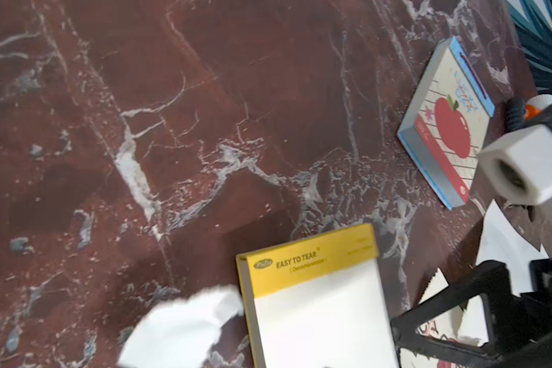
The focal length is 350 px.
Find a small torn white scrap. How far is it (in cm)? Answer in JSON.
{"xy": [179, 335], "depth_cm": 17.1}
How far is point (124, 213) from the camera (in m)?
0.170
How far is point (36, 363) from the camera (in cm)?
14.1
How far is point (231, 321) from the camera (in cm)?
19.1
